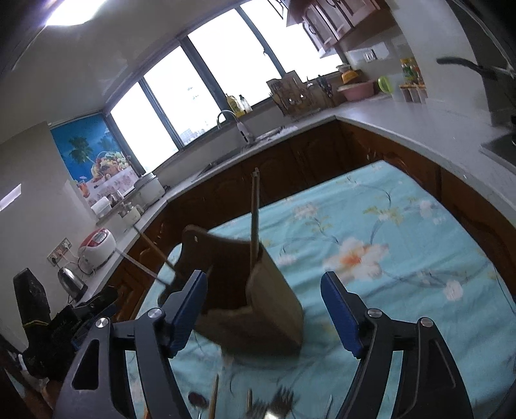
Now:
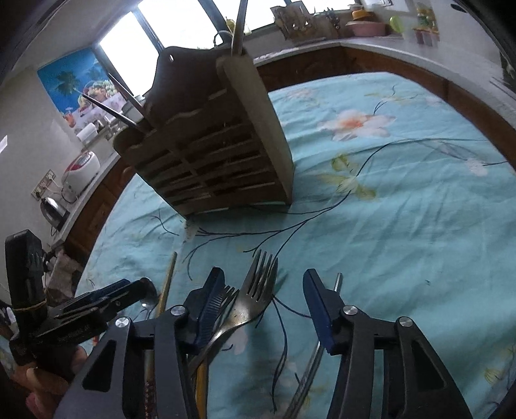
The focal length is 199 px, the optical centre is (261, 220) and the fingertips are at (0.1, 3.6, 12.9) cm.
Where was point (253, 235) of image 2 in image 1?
[276, 370]
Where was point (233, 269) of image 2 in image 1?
[263, 392]
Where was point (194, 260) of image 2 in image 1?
[234, 384]
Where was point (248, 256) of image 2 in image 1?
[273, 384]
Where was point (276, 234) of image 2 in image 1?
[292, 370]
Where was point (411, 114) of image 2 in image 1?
[403, 237]
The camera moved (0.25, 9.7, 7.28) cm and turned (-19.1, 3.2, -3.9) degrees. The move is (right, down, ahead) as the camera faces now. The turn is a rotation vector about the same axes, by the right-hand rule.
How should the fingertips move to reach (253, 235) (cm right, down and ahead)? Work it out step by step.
Same point in image 1: (276, 370)
Lens distortion: too large to triangulate
Estimated depth ≈ 16.7 cm
Right of the camera = (x - centre x) · depth / focal length = (253 - 261) · 16.7 / 199 = -0.7 cm
Down from the camera = (y - centre y) · depth / focal length = (235 - 220) · 16.7 / 199 = 1.3 cm
Offset = (right, down, depth) - fingertips = (-0.7, 1.3, 16.7) - (0.1, 3.6, 12.9) = (-0.8, -2.3, 3.8) cm
Between the fingers? no
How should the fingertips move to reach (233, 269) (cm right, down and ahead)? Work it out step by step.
Same point in image 1: (263, 392)
Lens distortion: too large to triangulate
Estimated depth ≈ 15.4 cm
Right of the camera = (x - centre x) · depth / focal length = (233 - 261) · 15.4 / 199 = -2.2 cm
Down from the camera = (y - centre y) · depth / focal length = (269 - 220) · 15.4 / 199 = 3.8 cm
Offset = (right, down, depth) - fingertips = (-2.2, 3.8, 15.4) - (0.1, 3.6, 12.9) = (-2.3, 0.2, 2.5) cm
Between the fingers? no
